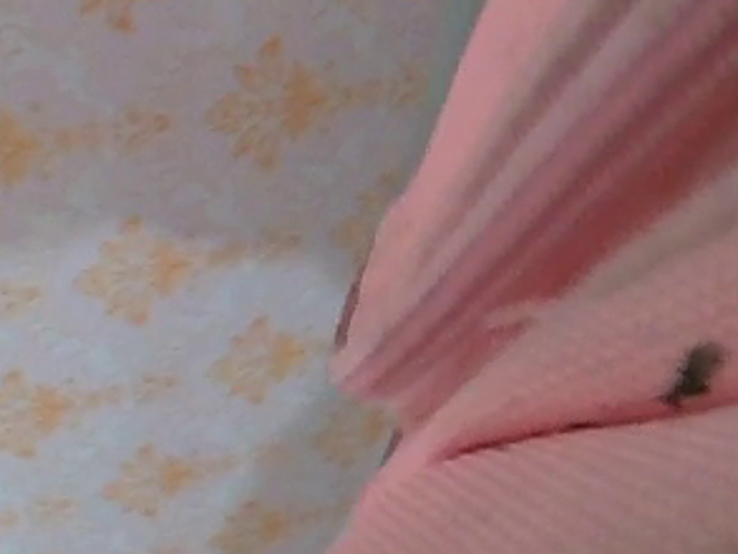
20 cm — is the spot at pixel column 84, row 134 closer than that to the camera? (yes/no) no
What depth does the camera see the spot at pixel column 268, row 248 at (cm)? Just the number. 46
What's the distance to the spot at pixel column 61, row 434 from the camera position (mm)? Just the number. 474
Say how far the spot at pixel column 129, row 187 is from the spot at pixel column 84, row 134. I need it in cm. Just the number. 3
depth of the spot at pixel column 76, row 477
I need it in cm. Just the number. 50
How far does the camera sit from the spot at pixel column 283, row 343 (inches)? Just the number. 20
